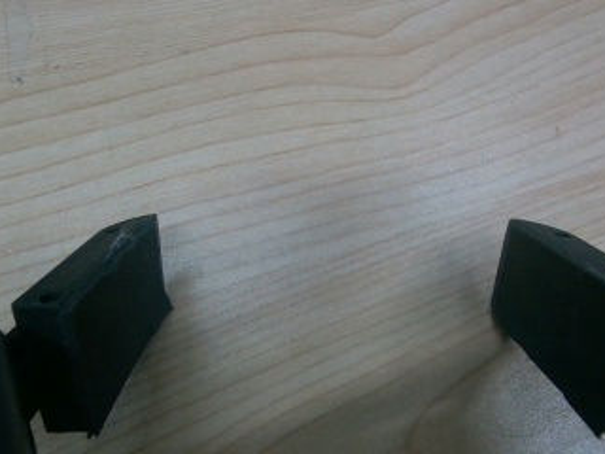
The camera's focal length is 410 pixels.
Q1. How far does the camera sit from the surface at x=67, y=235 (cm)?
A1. 10.8

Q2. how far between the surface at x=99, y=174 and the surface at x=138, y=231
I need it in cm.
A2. 4.7

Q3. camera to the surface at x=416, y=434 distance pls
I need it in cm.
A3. 8.9

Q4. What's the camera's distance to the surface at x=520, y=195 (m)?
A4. 0.117

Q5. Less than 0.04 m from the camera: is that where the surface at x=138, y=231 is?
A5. no

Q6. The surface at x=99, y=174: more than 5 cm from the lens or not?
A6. yes

